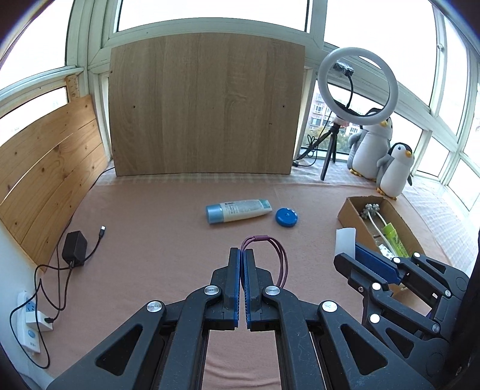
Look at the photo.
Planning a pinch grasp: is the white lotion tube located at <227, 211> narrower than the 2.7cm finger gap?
No
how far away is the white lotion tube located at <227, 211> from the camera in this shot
36.7cm
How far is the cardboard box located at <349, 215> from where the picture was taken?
37.1cm
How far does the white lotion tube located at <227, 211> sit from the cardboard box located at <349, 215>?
27.3cm
